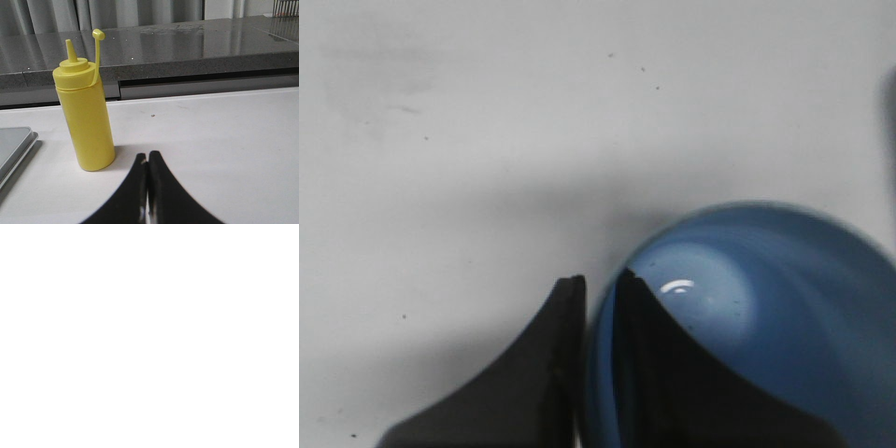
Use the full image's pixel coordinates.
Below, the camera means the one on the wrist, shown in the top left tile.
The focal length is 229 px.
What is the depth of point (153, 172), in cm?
9.0
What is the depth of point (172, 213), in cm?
6.5
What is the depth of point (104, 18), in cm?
110.6
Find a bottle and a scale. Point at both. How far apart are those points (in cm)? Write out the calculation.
Bottle: pixel (85, 118), depth: about 32.5 cm
Scale: pixel (17, 144), depth: about 39.3 cm
Offset in the image plane: about 14.2 cm
Depth offset = 39.3 - 32.5 = 6.8 cm
Straight-line distance = sqrt(offset in the image plane^2 + depth offset^2) = sqrt(14.2^2 + 6.8^2) = 15.7 cm
